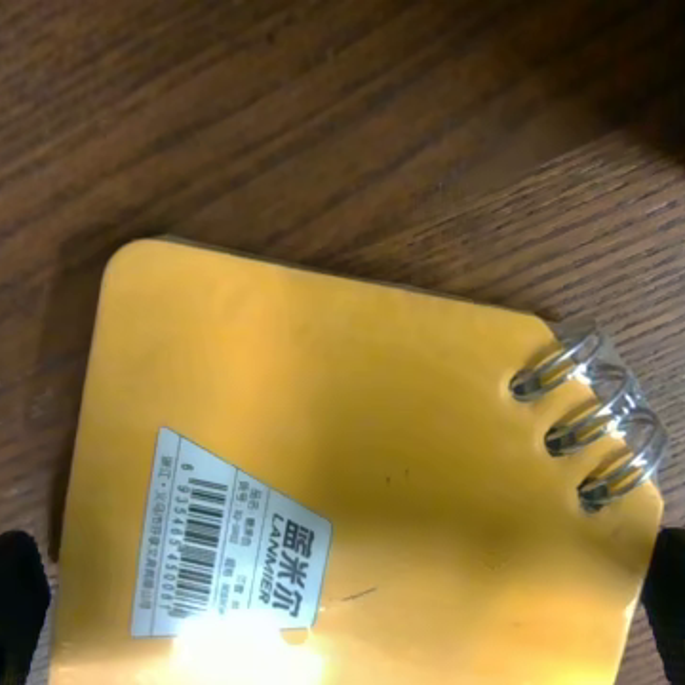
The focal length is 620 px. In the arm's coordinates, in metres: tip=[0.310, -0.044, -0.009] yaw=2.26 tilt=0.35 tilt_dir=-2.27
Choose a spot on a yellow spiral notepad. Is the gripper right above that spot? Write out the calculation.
Yellow spiral notepad: pixel (371, 438)
Going straight down, the gripper lands at: (348, 562)
Gap right in the picture ≈ 0.004 m
Gap up in the picture ≈ 0.022 m
Picture right, in the arm's axes = (cos(yaw), sin(yaw)) = (cos(2.26), sin(2.26)) = (-0.636, 0.772)
Picture up, in the arm's axes = (-sin(yaw), cos(yaw)) = (-0.772, -0.636)
Move = gap right × picture right + gap up × picture up = 0.004 × (-0.636, 0.772) + 0.022 × (-0.772, -0.636) = (-0.020, -0.011) m
Goal = tip + move = (0.310, -0.044) + (-0.020, -0.011) = (0.290, -0.055) m
Length of the move = √((-0.020)² + (-0.011)²) = 0.023 m
Lined up (within 0.02 m)? 0.023 ≥ 0.02, so no
